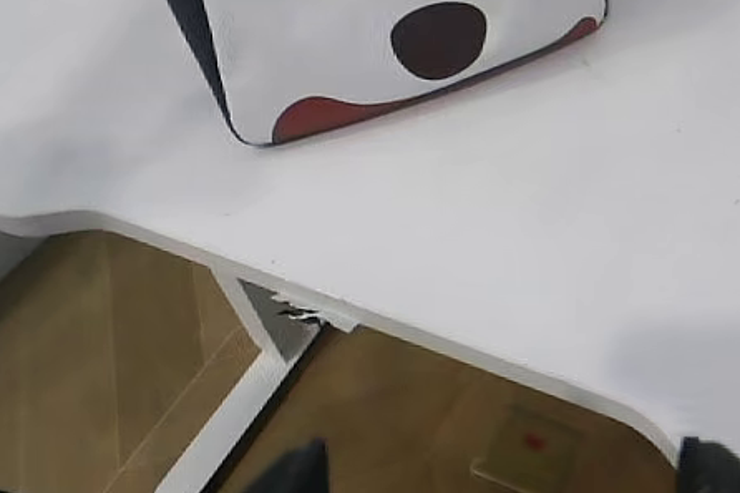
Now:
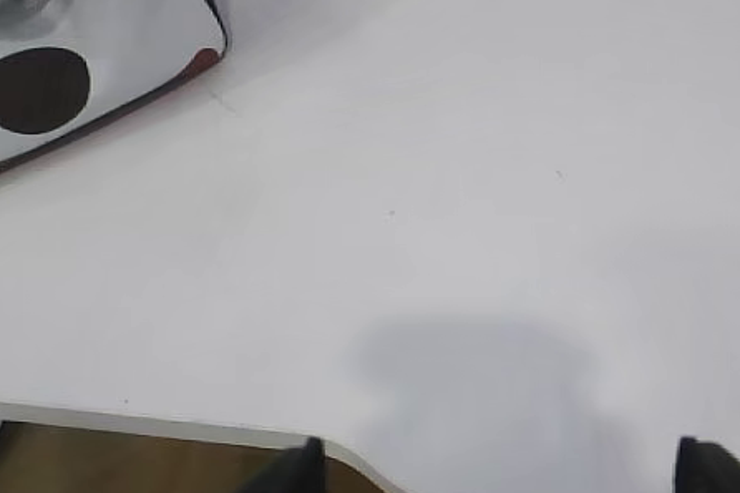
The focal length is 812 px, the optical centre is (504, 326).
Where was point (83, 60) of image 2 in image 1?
[484, 17]
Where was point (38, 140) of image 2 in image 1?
[433, 85]
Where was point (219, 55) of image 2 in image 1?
[597, 24]
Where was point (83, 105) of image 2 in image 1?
[476, 58]
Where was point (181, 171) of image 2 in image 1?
[545, 130]
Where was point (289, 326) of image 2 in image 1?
[618, 292]
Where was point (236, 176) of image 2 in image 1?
[593, 142]
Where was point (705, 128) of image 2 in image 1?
out of view
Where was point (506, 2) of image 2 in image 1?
out of view
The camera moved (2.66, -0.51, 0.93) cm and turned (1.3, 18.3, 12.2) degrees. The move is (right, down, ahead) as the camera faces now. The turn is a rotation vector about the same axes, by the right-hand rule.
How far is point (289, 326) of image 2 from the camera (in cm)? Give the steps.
In image 1: (618, 292)
Lens distortion: small
Without the rotation = (618, 292) rotated by (-1.3, -18.3, -12.2) degrees = (350, 315)
Disparity in x = 350 - 289 = 61 px
Pixels from centre = 350 - 504 = -154 px
Depth = (focal length × move right - pixels from centre × move ahead) / disparity = (812 × 2.66 - (-154) × 0.93) / 61 = (2159.92 - (-143.22)) / 61 = 2303.14 / 61 = 37.8 cm
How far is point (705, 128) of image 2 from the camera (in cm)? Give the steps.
In image 1: out of view, so can't triangulate
Depth by eye ≈ 47.0 cm
